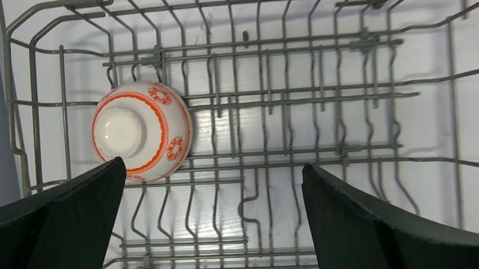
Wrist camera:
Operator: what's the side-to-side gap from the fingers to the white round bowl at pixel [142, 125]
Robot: 7.4 cm left
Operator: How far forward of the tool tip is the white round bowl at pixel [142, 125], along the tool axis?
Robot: 11.0 cm
